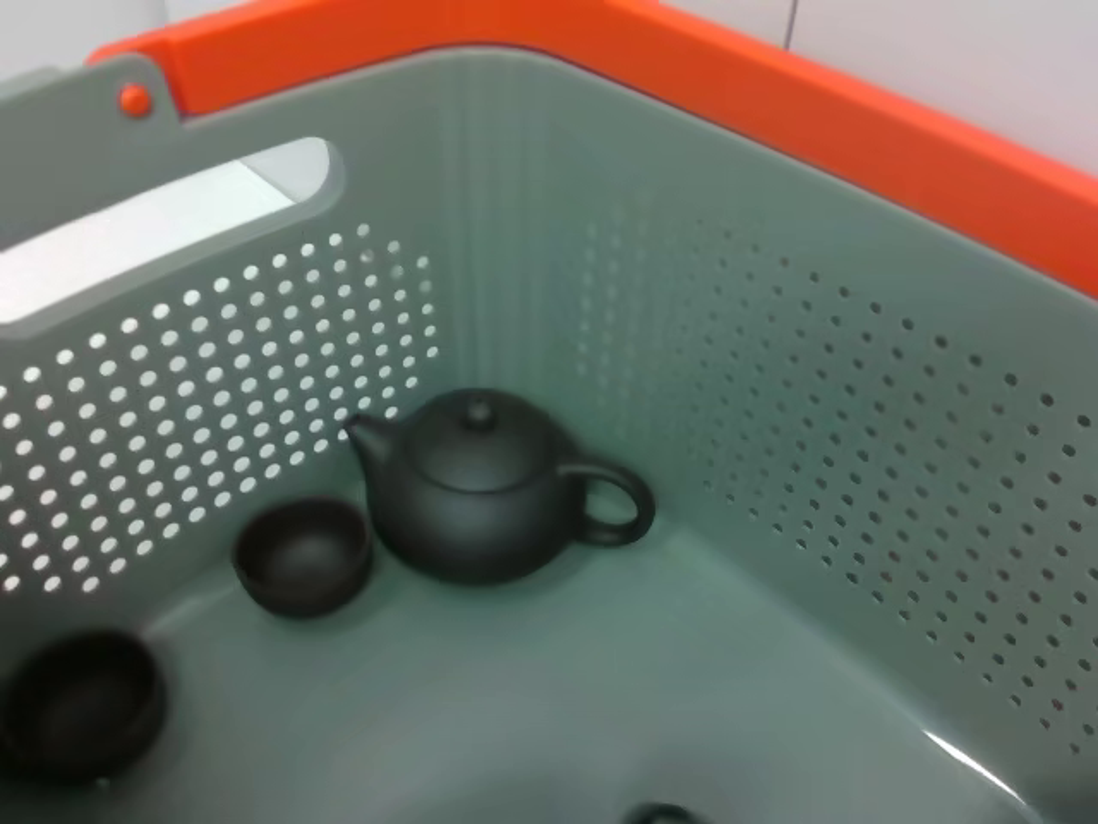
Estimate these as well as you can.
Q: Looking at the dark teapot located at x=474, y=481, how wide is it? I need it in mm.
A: 87mm
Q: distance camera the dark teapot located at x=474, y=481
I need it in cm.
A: 38.3cm
